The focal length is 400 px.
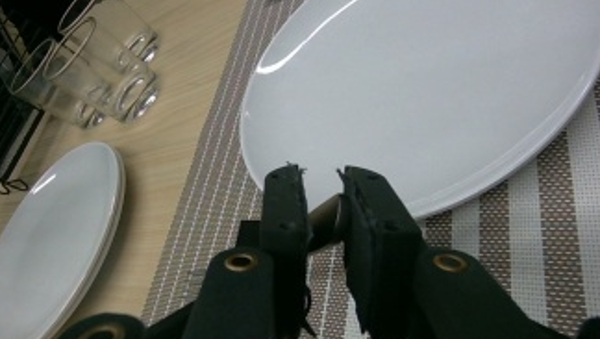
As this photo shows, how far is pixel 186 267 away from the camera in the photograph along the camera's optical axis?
26.1 centimetres

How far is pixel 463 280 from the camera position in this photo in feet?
0.223

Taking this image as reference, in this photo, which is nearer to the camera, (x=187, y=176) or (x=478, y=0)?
(x=478, y=0)

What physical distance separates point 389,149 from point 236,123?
0.453ft

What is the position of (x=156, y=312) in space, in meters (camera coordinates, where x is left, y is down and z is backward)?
(0.094, 0.093, -0.257)

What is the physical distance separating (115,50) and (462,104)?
1.036ft

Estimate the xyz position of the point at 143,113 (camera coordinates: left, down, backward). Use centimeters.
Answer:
(15.9, -5.6, -40.2)

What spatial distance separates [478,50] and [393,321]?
17.4 cm

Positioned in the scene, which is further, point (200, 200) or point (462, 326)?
point (200, 200)

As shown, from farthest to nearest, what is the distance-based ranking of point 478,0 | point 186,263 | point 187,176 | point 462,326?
point 187,176 → point 186,263 → point 478,0 → point 462,326

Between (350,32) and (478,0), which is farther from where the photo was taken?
(350,32)

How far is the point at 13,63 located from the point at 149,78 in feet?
0.856

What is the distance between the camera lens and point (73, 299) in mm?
276

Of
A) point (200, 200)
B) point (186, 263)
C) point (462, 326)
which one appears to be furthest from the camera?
point (200, 200)

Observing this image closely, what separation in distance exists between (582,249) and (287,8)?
280 millimetres

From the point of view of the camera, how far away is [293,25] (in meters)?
0.294

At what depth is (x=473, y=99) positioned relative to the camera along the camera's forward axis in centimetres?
19.4

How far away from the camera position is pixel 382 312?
0.248ft

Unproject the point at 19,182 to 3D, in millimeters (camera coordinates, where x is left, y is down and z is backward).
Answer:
(362, 17, -501)

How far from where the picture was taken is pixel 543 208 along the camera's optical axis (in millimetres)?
163

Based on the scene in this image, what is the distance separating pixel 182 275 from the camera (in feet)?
0.854

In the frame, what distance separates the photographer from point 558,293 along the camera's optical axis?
0.483 feet

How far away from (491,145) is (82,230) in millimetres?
334
